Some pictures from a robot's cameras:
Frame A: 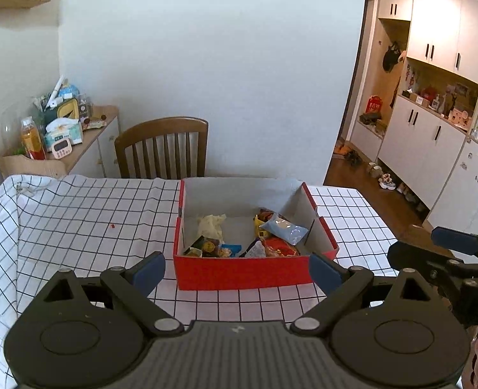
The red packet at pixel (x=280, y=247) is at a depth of 43.5 cm.
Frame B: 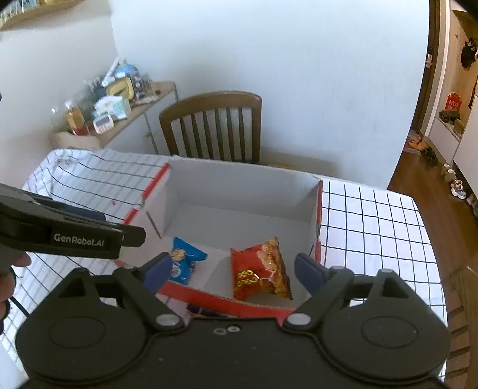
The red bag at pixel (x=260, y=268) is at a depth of 28.7 cm.
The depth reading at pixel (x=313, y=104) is 97.6 cm.
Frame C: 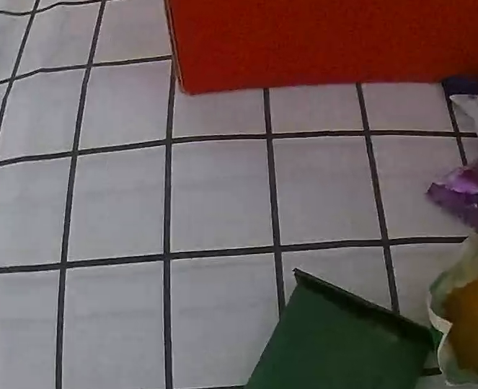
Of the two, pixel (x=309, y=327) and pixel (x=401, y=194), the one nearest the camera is pixel (x=309, y=327).
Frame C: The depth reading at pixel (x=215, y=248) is 18.7 cm.
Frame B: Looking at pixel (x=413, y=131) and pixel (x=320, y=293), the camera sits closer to pixel (x=320, y=293).
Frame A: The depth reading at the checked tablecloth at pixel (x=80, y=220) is 50.7 cm.
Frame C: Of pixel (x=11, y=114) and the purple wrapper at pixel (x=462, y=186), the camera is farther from pixel (x=11, y=114).
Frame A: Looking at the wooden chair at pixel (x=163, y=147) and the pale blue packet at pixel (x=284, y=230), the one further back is the wooden chair.
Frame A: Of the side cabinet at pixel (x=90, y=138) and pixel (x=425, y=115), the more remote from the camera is pixel (x=425, y=115).
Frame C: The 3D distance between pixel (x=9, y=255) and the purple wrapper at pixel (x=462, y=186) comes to 16.8 cm.
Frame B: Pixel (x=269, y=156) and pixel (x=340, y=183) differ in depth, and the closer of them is pixel (x=340, y=183).
